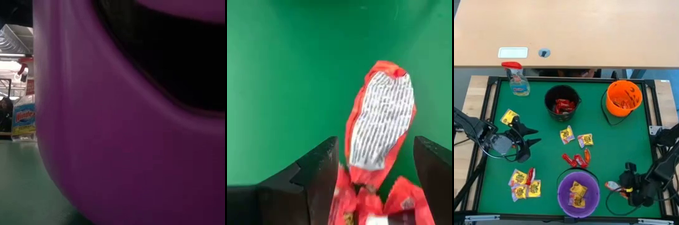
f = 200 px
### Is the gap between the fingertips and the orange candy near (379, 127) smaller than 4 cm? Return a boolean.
True

